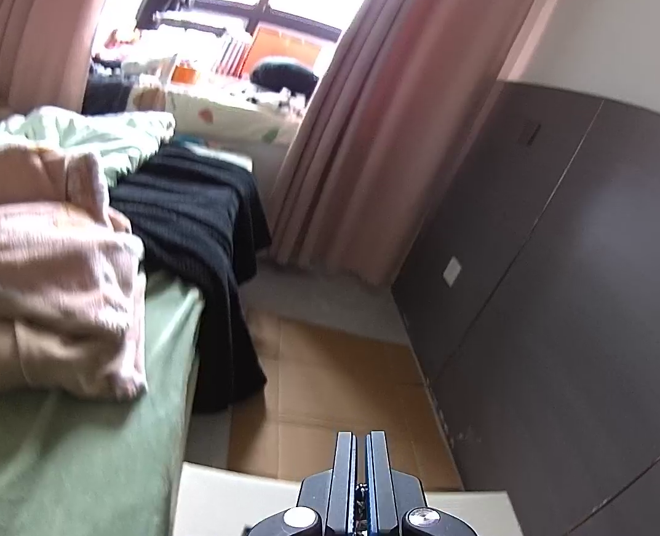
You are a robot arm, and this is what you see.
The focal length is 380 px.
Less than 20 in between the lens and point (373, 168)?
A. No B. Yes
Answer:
A.
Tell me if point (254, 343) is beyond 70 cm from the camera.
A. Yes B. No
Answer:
A.
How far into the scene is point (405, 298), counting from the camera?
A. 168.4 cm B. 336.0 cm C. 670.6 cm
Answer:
A.
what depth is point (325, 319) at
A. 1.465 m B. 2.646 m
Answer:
A.
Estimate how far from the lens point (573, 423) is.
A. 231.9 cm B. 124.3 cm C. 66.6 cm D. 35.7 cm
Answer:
C.
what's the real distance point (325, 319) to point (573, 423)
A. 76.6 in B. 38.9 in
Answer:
B.
